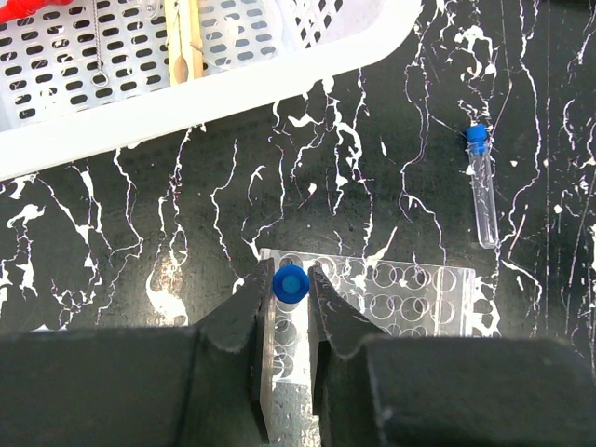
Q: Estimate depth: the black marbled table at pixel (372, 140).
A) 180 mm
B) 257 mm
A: B) 257 mm
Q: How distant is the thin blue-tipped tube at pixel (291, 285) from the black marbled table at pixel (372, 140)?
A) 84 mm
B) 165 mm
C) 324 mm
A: B) 165 mm
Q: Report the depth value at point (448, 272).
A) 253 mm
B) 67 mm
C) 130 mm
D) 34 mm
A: A) 253 mm
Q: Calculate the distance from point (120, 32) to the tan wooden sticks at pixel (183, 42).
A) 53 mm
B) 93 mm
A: A) 53 mm
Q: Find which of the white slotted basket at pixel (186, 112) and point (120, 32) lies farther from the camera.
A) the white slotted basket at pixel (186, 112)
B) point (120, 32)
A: B) point (120, 32)
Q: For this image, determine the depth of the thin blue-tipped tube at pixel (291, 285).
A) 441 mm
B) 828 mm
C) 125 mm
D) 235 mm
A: C) 125 mm
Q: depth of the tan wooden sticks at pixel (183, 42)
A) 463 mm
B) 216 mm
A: B) 216 mm
